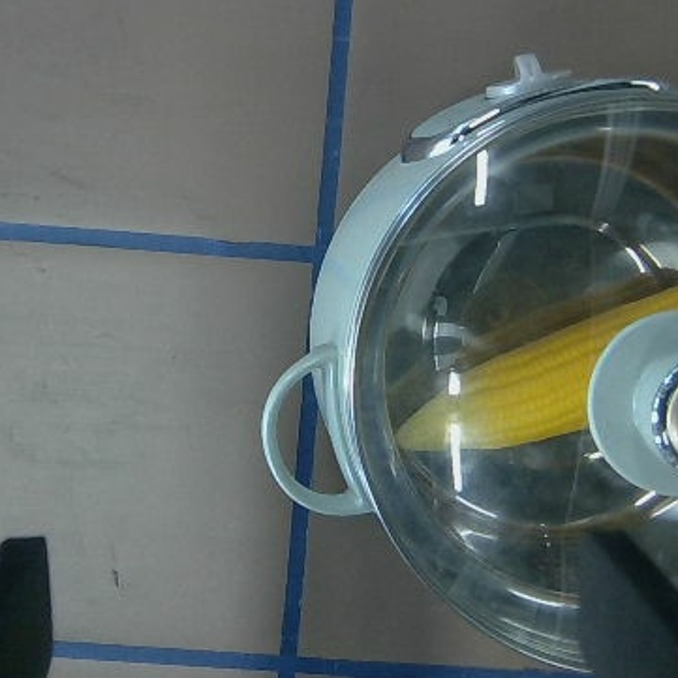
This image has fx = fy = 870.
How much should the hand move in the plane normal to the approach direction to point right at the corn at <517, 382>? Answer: 11.8 cm to the right; 3.5 cm down
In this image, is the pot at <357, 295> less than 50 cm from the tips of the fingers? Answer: yes
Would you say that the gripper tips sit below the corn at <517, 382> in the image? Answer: yes
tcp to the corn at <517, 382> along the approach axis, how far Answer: 24.6 cm
